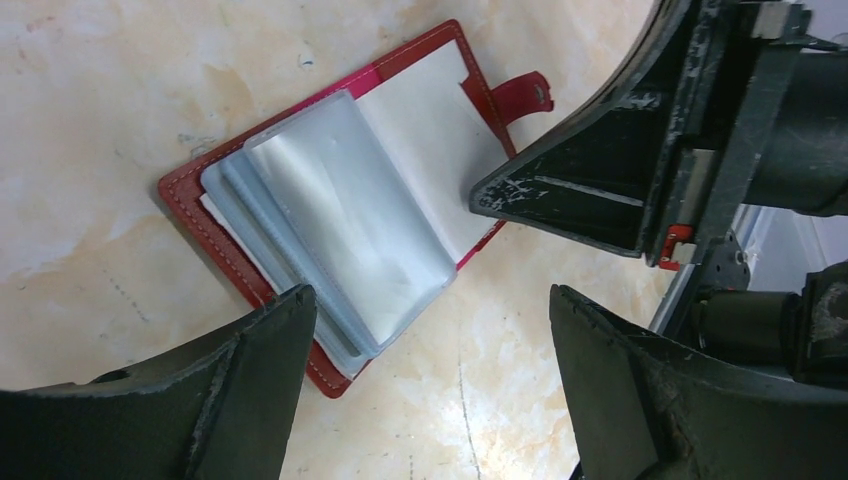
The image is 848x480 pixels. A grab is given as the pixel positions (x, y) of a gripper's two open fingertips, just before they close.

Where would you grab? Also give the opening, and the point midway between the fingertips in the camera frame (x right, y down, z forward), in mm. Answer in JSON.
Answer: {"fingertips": [[495, 52], [532, 149]], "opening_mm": 56, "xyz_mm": [46, -76, 236]}

